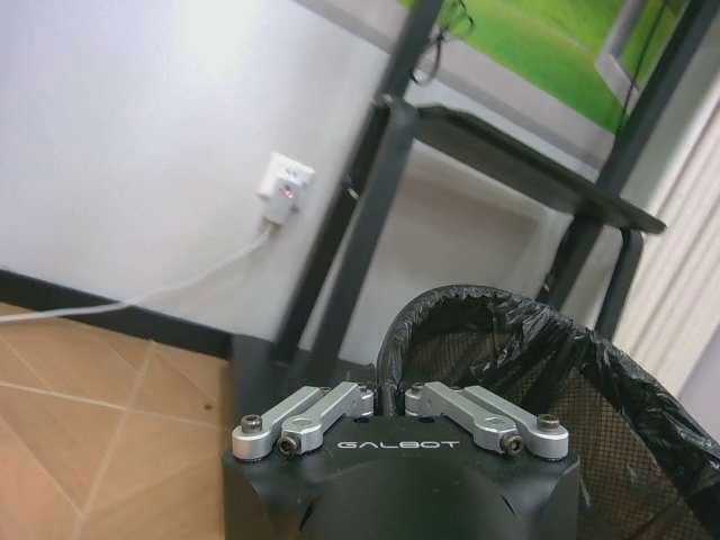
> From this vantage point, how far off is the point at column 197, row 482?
591 millimeters
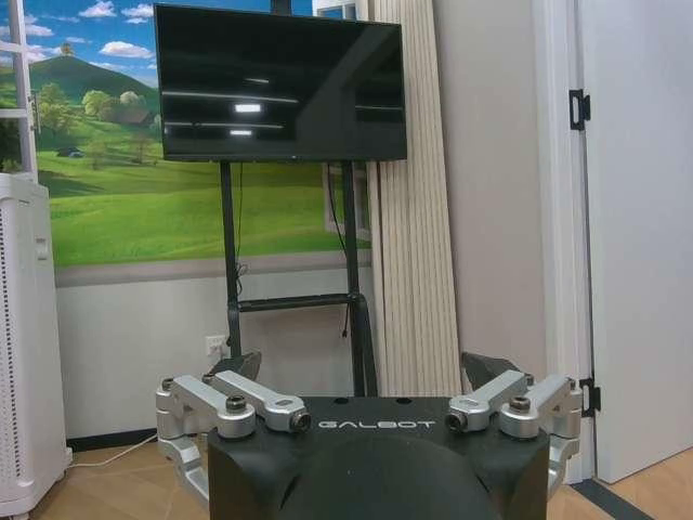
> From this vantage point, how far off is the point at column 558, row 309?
1328 millimeters
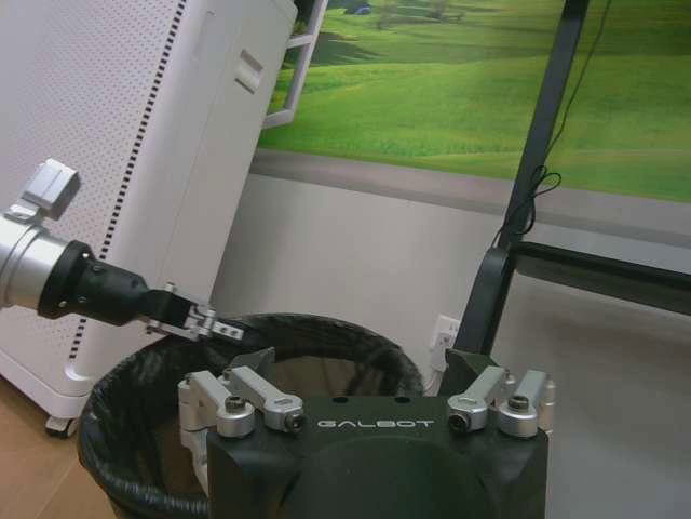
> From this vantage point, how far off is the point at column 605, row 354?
819 millimeters
